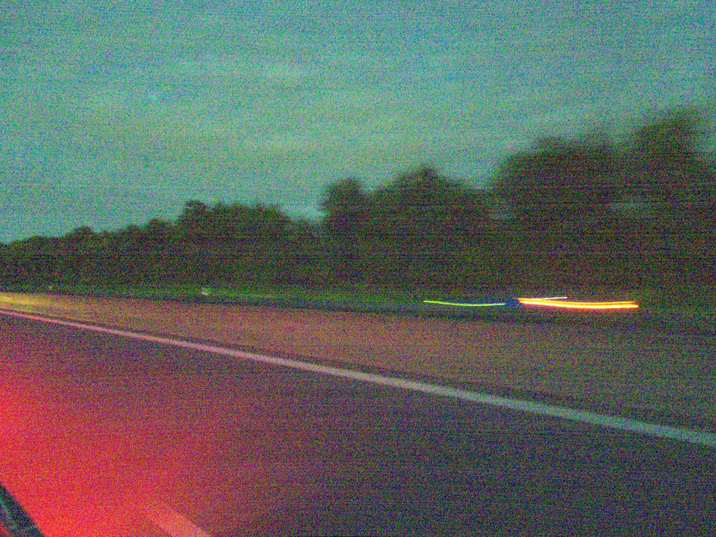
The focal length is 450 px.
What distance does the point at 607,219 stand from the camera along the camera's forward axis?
26114mm

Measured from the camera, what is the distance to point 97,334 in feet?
36.6

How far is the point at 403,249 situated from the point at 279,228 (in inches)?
588

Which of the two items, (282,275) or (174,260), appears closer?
(282,275)

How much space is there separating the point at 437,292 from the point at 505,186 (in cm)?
899

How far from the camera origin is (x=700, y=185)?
23712 mm

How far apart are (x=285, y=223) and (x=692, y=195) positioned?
32.7m

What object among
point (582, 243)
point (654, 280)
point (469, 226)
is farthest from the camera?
point (469, 226)

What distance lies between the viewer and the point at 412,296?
3400cm

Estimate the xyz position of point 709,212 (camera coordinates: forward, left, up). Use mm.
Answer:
(24434, -18851, 2930)

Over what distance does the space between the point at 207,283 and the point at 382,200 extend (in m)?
27.7

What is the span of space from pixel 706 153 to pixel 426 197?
16771 mm

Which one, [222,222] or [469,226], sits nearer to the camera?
[469,226]

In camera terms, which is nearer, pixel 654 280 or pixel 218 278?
pixel 654 280

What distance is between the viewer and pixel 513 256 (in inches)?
1191

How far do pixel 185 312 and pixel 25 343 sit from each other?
345 centimetres

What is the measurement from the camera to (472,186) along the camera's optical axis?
3393 cm

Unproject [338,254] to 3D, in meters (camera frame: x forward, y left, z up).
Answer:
(42.36, 1.90, 1.29)

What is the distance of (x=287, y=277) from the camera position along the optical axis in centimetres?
4426

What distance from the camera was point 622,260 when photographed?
25.9 meters

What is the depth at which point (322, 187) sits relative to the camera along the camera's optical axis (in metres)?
39.3

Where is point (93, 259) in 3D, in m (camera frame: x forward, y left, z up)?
(77.84, 46.79, 1.50)

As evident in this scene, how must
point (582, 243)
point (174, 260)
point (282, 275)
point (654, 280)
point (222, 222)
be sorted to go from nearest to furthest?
point (654, 280)
point (582, 243)
point (282, 275)
point (222, 222)
point (174, 260)
